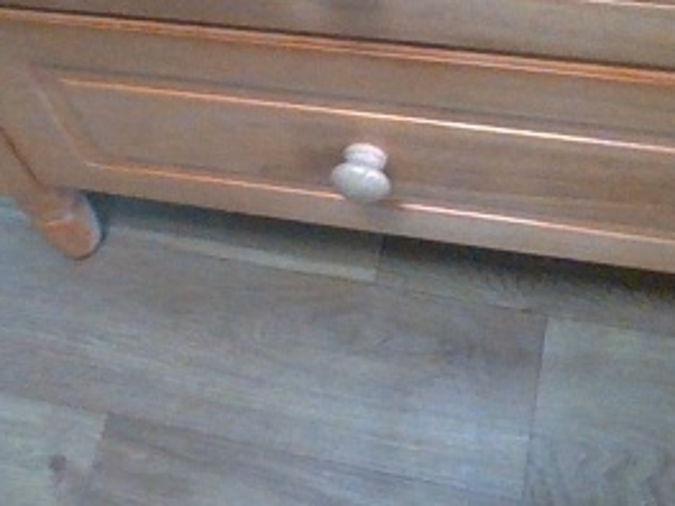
the point at [377, 504] distance to camera ... 55 cm
distance camera to the shallower drawer at [400, 144] ... 42 cm
the point at [305, 192] / the point at [377, 504] distance ... 18 cm
